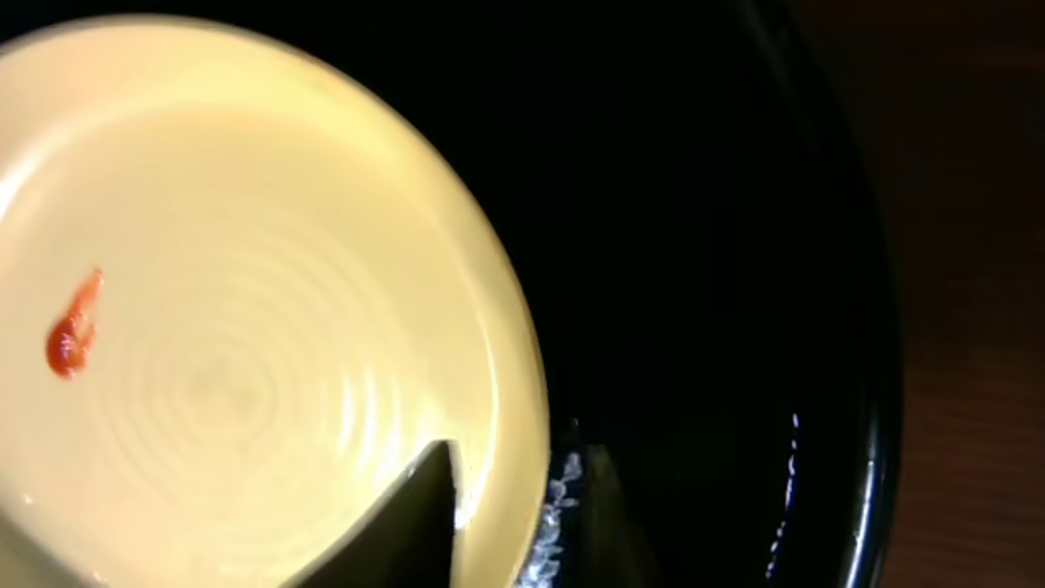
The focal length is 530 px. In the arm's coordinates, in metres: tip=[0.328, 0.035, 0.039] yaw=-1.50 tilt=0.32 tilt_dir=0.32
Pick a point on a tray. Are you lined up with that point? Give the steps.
Tray: at (701, 245)
Going straight down, the gripper lands at: (531, 407)
Offset right in the picture ≈ 0.042 m
Offset up in the picture ≈ 0.042 m
Picture right, in the arm's axes = (cos(yaw), sin(yaw)) = (cos(-1.50), sin(-1.50)) = (0.071, -0.997)
Picture up, in the arm's axes = (-sin(yaw), cos(yaw)) = (0.997, 0.071)
Move = offset right · picture right + offset up · picture up = 0.042 · (0.071, -0.997) + 0.042 · (0.997, 0.071) = (0.045, -0.039) m
New position = tip + move = (0.328, 0.035) + (0.045, -0.039) = (0.373, -0.004) m
Distance to move = √(0.045² + (-0.039)²) = 0.060 m
Lined up (within 0.02 m)? 0.060 ≥ 0.02, so no
